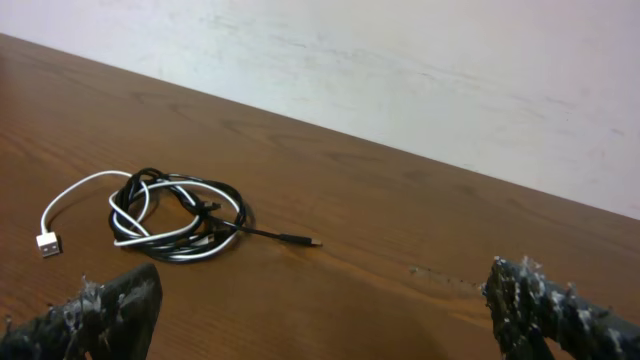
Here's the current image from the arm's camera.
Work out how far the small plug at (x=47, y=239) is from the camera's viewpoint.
28.8 centimetres
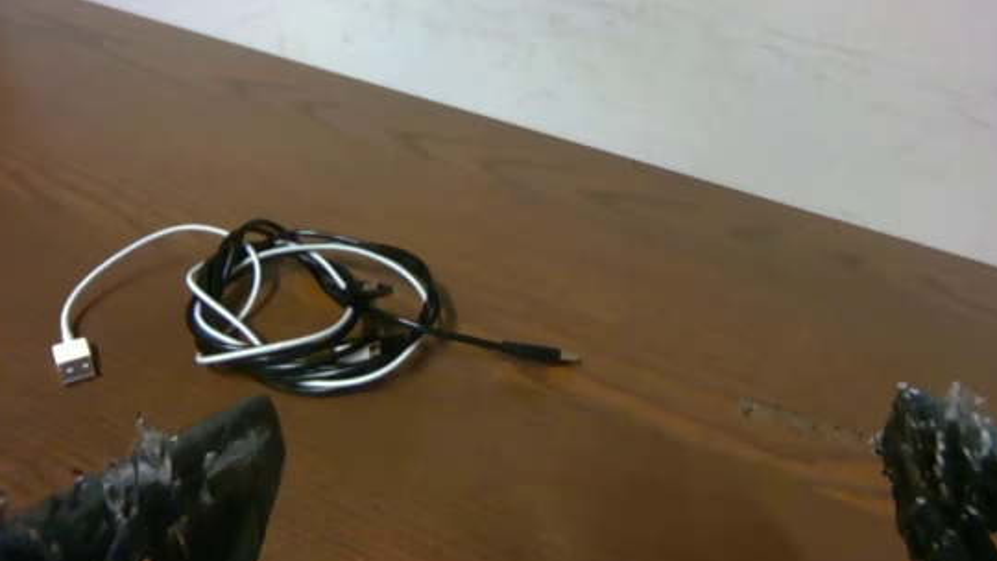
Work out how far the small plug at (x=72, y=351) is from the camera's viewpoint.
28.8 centimetres
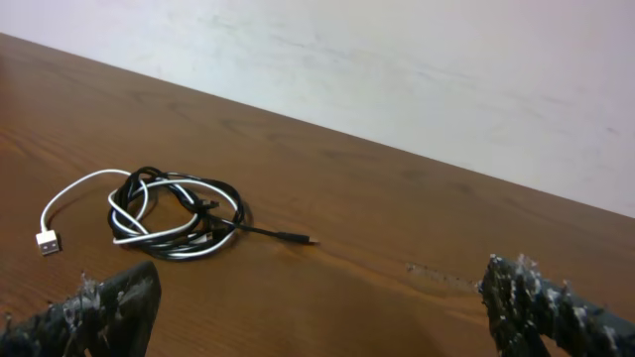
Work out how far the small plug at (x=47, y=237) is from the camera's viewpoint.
28.8 centimetres
